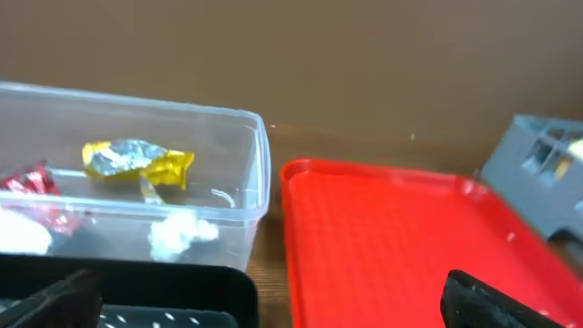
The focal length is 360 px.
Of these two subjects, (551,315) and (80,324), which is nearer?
(80,324)

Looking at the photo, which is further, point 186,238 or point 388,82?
point 388,82

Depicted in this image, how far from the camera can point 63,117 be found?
365 mm

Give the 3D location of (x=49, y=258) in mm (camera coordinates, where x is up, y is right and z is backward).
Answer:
(-67, -171, -239)

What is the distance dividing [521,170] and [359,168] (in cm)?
22.6

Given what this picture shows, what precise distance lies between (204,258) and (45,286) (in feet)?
0.377

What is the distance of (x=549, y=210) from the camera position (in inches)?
18.01

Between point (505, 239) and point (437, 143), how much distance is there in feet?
0.887

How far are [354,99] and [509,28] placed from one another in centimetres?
27.8

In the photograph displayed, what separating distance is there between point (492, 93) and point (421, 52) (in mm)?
168

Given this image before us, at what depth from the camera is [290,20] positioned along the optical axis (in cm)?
55.3

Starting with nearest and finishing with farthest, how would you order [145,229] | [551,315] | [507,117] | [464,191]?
[145,229], [551,315], [464,191], [507,117]

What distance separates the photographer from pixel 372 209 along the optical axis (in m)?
0.439

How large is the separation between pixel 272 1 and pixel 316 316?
449mm

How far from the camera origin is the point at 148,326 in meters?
0.252

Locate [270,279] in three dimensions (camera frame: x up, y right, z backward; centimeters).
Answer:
(-10.3, -1.9, -31.5)

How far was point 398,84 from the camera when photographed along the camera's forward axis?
24.78 inches

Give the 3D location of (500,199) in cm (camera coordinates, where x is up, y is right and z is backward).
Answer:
(-4.8, 28.0, -48.5)

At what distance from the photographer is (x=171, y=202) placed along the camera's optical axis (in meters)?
0.383

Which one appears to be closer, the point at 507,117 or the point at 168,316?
the point at 168,316

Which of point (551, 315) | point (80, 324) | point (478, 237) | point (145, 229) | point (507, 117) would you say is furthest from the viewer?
point (507, 117)

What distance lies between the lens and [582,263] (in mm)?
420

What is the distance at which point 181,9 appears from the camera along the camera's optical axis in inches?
20.67
